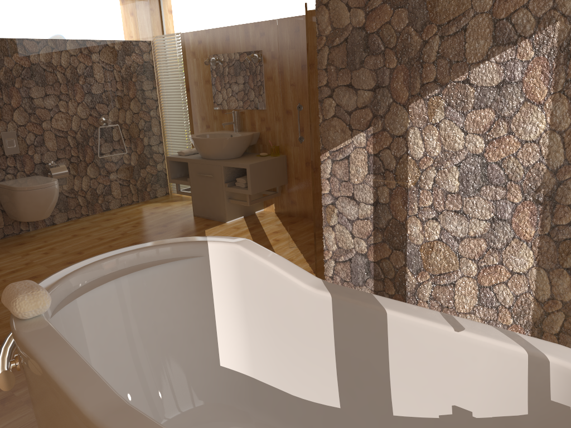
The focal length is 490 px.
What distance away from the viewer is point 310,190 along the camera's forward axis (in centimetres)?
365

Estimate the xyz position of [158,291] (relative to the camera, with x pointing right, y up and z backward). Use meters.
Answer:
(-0.48, -0.30, -1.88)

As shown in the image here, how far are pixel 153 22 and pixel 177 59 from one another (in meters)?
0.55

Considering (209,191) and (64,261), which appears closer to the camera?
(64,261)

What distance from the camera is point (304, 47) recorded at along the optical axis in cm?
338

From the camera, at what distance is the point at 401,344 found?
1463 mm

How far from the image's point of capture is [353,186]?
8.77 feet

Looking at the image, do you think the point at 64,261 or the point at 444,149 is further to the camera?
the point at 64,261

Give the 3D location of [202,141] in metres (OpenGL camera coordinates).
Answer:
(-0.75, 0.65, -4.45)

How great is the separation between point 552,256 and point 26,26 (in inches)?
176

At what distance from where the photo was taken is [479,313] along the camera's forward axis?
2.39 metres

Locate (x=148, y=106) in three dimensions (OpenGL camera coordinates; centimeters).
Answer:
(-150, 118, -540)

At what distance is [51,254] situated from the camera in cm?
395

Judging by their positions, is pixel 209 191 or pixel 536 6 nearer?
pixel 536 6

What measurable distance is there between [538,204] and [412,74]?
0.81 meters

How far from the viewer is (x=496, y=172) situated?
2.18 meters

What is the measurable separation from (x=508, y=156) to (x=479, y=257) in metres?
0.50

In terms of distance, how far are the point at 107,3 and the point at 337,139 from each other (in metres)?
3.46

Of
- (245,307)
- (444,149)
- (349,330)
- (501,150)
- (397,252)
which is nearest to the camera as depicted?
(349,330)

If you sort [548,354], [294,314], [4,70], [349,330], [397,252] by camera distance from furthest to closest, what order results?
[4,70], [397,252], [294,314], [349,330], [548,354]

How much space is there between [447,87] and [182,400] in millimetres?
1734

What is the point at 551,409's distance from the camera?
121 cm

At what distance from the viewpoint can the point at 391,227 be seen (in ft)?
8.47
